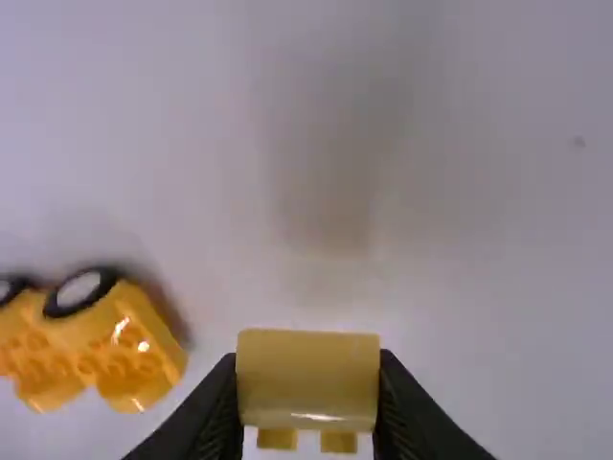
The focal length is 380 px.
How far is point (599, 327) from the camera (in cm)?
13.4
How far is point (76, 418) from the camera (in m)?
0.249
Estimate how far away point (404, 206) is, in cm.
11.7
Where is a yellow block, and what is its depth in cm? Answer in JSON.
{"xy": [308, 377], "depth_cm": 7.9}
